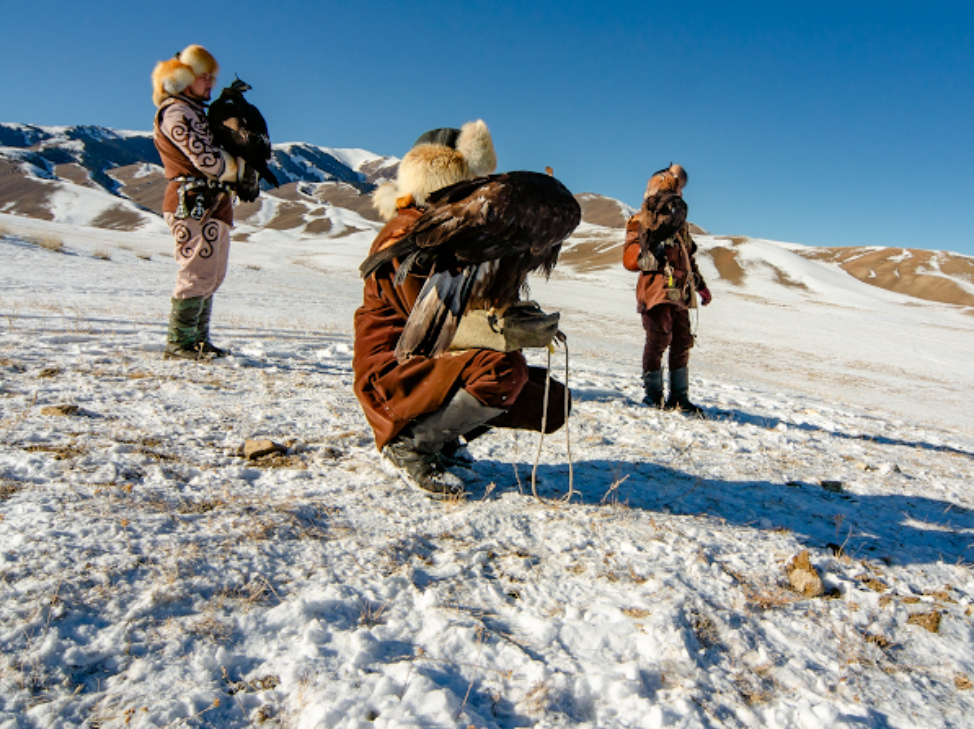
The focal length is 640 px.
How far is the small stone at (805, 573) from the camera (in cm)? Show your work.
Edges: (799, 551), (819, 596)
Actual span ~ 19.5 cm
Span in pixels = sqrt((819 - 799)**2 + (596 - 551)**2) = 49 px
Depth = focal length * actual span / span in pixels = 640 * 19.5 / 49 = 254.7 cm
